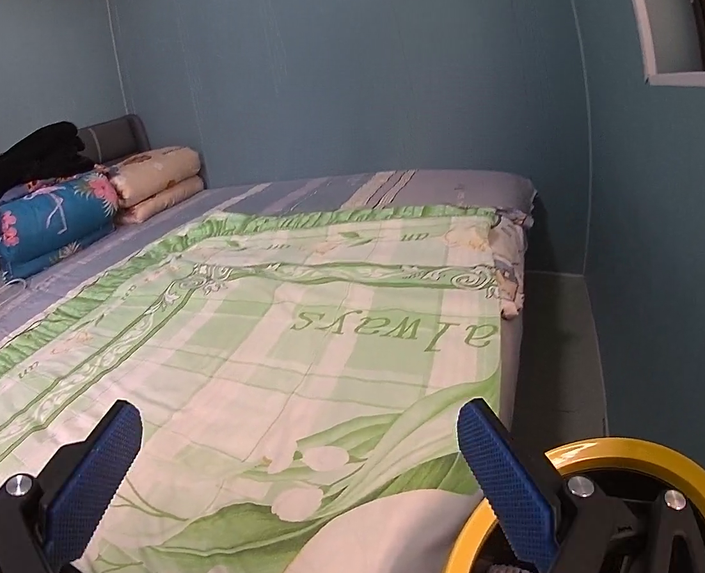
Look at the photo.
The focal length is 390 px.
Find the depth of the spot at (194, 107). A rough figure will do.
about 203 cm
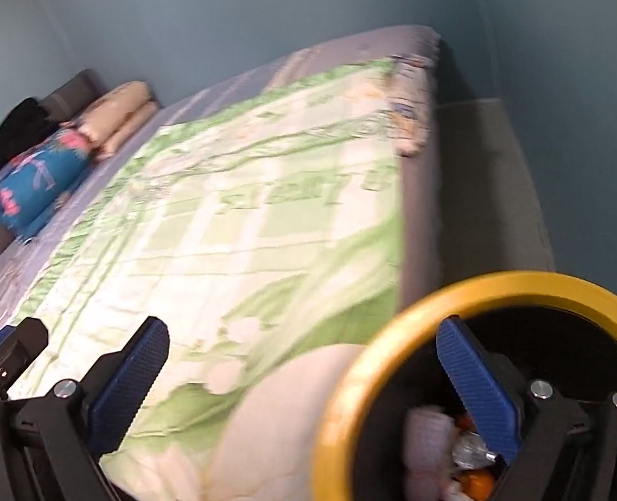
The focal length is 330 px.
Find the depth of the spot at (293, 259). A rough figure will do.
about 45 cm
